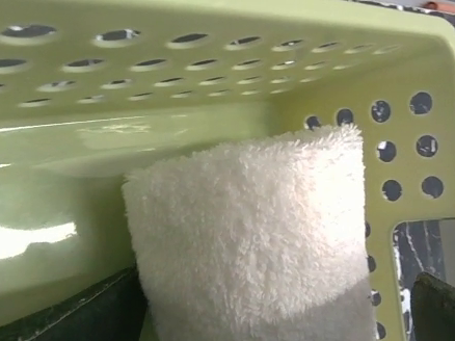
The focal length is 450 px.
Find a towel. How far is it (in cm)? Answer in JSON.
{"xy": [247, 210], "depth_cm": 11.0}
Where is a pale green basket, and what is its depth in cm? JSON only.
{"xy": [45, 75], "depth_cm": 9.0}
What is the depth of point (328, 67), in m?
0.142
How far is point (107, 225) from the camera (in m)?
0.140
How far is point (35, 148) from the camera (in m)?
0.125
